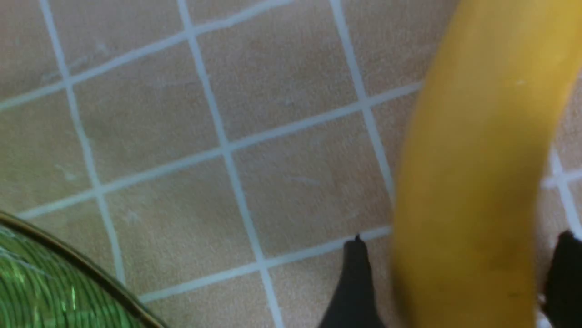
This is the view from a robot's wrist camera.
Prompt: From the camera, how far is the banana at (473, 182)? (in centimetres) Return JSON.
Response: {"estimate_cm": 10.8}

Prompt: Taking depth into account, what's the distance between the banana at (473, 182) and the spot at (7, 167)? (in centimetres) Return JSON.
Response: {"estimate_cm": 16.4}

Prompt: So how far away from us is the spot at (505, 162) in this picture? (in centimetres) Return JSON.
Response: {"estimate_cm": 10.7}

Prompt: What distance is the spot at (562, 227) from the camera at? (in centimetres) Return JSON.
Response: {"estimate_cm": 13.0}

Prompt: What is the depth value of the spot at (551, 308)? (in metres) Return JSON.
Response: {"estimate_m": 0.107}

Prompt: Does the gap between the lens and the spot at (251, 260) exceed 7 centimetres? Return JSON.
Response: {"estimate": true}

